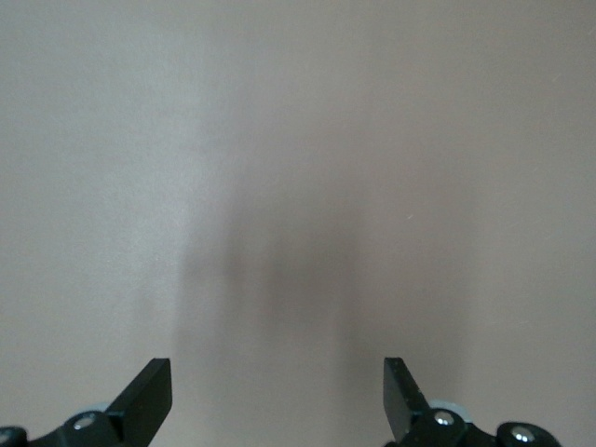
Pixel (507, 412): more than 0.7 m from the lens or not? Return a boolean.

False

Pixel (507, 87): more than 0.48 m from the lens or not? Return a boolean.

False

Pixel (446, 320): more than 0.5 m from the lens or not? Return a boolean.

False

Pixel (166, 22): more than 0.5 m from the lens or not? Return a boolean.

False

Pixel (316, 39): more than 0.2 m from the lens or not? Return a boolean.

True

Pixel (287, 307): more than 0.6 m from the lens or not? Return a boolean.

False

